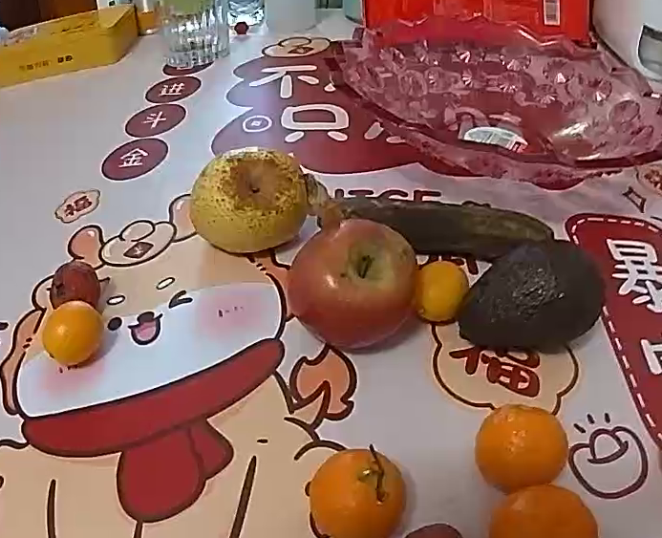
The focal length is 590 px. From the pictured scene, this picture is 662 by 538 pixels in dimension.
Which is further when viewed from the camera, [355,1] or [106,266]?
[355,1]

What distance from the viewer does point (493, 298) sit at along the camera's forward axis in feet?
0.93

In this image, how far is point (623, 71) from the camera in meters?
0.46

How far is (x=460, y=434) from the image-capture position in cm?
26.5

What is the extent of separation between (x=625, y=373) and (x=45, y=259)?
37.3 centimetres

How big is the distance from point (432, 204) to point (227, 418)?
17.3 cm

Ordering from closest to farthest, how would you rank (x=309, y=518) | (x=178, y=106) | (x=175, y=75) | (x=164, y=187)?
(x=309, y=518), (x=164, y=187), (x=178, y=106), (x=175, y=75)

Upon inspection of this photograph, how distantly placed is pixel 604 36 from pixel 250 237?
587 mm

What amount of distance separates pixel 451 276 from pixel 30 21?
2.18 m

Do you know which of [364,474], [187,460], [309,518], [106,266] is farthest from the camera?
[106,266]

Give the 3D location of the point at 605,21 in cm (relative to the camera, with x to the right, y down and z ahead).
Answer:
(33.7, -33.7, 65.4)

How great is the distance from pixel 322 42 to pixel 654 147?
40.4cm

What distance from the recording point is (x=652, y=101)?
0.42 m

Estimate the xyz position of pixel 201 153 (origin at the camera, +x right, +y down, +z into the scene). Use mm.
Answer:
(-104, -95, 462)

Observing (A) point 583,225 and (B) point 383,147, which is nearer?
(A) point 583,225

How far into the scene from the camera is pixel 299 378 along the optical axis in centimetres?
29.1

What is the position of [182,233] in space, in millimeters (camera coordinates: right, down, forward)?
(-98, -26, 384)

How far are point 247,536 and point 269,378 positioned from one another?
0.09 m

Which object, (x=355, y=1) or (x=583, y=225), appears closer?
(x=583, y=225)

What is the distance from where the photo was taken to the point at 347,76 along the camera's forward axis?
40.9 cm

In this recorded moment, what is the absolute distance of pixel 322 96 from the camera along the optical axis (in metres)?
0.53

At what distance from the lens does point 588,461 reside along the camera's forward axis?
9.89 inches

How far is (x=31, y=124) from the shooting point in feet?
1.77
